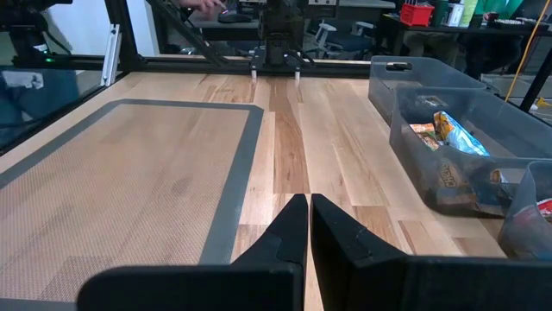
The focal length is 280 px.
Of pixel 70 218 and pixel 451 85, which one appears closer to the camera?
pixel 70 218

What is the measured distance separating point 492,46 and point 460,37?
0.50m

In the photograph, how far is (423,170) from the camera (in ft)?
1.07

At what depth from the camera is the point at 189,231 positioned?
274 mm

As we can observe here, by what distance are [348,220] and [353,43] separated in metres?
3.60

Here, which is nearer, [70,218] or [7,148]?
[70,218]

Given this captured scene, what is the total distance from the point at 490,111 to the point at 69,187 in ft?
1.86

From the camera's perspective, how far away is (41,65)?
2.339 feet

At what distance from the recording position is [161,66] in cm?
71.7

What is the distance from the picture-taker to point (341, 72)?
728mm

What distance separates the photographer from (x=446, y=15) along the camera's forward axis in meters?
2.29

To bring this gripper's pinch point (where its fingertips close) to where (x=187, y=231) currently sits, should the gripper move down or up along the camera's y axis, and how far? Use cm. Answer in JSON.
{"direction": "down", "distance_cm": 5.5}

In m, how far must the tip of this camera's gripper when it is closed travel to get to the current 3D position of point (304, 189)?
0.23

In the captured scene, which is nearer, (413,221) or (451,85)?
(413,221)

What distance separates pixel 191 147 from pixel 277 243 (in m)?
0.37

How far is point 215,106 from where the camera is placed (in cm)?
53.9

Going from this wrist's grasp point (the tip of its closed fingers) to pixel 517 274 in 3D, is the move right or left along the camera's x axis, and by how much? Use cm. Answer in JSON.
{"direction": "right", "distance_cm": 1.9}

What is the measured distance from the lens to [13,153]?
1.248 ft

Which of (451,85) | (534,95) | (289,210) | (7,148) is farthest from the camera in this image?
(534,95)

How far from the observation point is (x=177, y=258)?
247 mm

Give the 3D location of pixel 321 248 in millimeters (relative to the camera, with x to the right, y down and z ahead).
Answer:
(12, 27, 82)

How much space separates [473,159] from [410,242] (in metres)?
0.10

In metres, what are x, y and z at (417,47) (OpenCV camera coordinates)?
(1.240, -0.990, 2.517)

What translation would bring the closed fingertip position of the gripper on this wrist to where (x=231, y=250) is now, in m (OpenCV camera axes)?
(-0.055, 0.067, 0.148)

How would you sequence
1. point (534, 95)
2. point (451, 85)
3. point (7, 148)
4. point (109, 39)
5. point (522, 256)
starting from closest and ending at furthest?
point (522, 256)
point (7, 148)
point (451, 85)
point (109, 39)
point (534, 95)

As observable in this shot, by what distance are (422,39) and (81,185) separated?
9.289ft

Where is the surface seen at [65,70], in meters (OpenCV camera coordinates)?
(-0.557, -0.223, 0.718)
